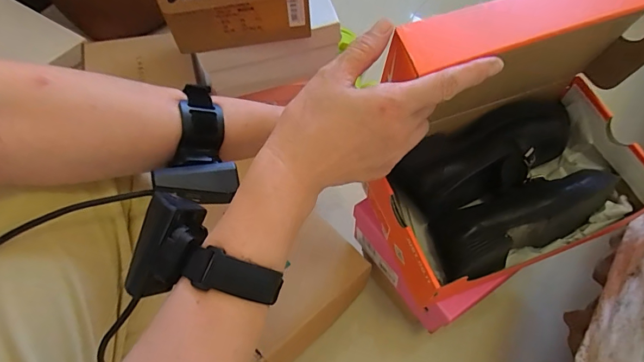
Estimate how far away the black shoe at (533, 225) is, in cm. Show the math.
Opposite edges: (436, 254), (617, 182)
Actual size across the view ≈ 23.3 cm
Size in the image = √((617 − 436)² + (254 − 182)²) = 195 px
Focal length ≈ 400 px
Distance = focal length × actual size / size in the image = 400 × 23.3 / 195 = 47.8 cm
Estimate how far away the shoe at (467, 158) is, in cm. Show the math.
Opposite edges: (394, 190), (569, 117)
Actual size across the view ≈ 23.6 cm
Size in the image = √((569 − 394)² + (190 − 117)²) = 190 px
Distance = focal length × actual size / size in the image = 400 × 23.6 / 190 = 49.7 cm
